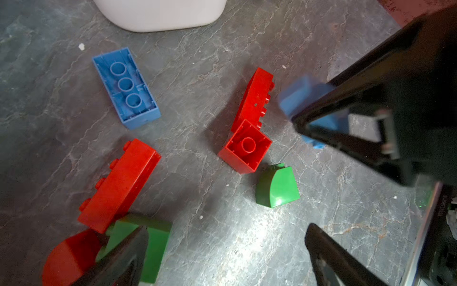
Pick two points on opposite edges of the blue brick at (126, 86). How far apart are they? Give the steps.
Real span ≈ 3.2 cm
Edges: (109, 95), (143, 79)
Span in pixels = sqrt((143 - 109)^2 + (95 - 79)^2) = 38 px
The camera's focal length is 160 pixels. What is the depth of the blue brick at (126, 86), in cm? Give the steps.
Depth = focal length * real span / span in pixels = 160 * 3.2 / 38 = 13.5 cm
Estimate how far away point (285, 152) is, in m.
0.192
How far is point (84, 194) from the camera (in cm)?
13.8
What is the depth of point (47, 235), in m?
0.127
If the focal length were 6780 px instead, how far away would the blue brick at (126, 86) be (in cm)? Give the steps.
Depth = focal length * real span / span in pixels = 6780 * 3.2 / 38 = 570.9 cm
